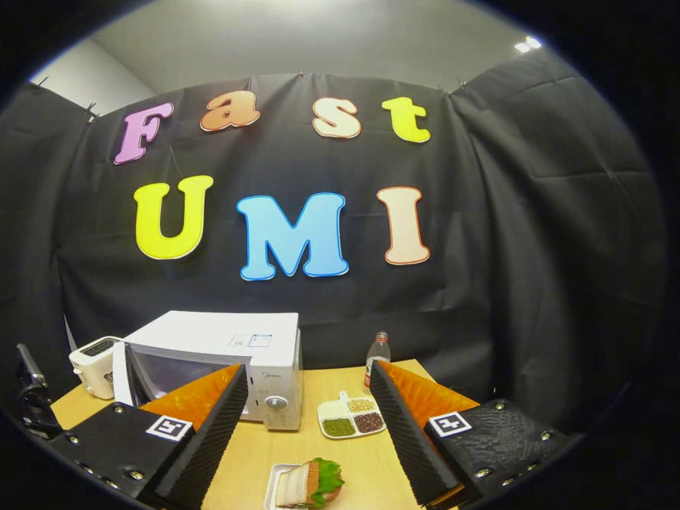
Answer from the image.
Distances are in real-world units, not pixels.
dist the spot at (360,391) to the spot at (247,227)?
I'd say 0.654 m.

Camera distance of the spot at (176,136)?
I'd say 0.605 m.

what depth is the spot at (360,391) at
0.577 m or so.

The spot at (453,337) — depth?
Estimated at 0.783 m.

Give me the range from the camera to the spot at (346,278).
It's about 0.781 m away.

Tell me the distance from the viewpoint to the spot at (509,274).
Depth: 0.690 m.

